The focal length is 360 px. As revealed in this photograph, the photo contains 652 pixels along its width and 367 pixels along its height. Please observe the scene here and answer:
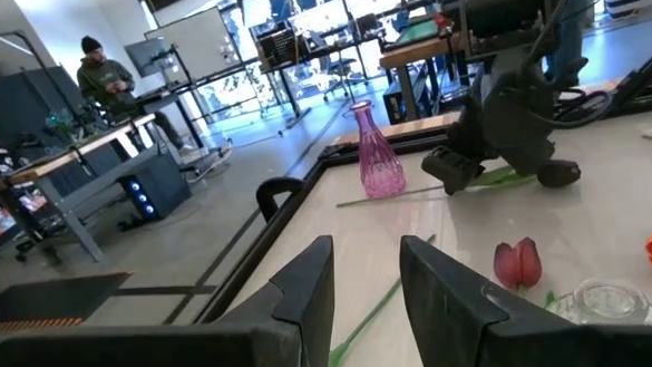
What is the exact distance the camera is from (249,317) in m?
0.06

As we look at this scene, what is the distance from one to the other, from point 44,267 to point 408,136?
4278 millimetres

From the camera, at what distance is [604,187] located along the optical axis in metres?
0.41

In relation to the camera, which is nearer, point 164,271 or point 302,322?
point 302,322

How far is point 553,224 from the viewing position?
0.38 m

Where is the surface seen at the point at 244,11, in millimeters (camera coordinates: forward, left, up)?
(4225, 942, 1988)

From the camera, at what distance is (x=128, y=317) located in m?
2.27

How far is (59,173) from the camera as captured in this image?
11.300 feet

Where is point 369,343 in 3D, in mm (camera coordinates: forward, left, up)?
(330, -40, -148)

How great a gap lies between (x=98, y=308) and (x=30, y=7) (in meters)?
3.54

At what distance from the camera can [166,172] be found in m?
3.88

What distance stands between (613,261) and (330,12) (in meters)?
4.23

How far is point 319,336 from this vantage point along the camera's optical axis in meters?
0.08

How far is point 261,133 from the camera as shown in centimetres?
500.9

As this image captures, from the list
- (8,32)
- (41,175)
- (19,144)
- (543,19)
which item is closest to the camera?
(543,19)

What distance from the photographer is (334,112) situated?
464.7 centimetres

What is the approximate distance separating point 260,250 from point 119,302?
248.2cm

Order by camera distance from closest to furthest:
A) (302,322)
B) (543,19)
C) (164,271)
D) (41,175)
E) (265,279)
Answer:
(302,322) → (543,19) → (265,279) → (164,271) → (41,175)

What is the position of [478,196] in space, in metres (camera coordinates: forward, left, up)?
(0.477, -0.204, -0.018)

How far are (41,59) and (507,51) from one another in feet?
16.82

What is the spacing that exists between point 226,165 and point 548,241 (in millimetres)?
4409
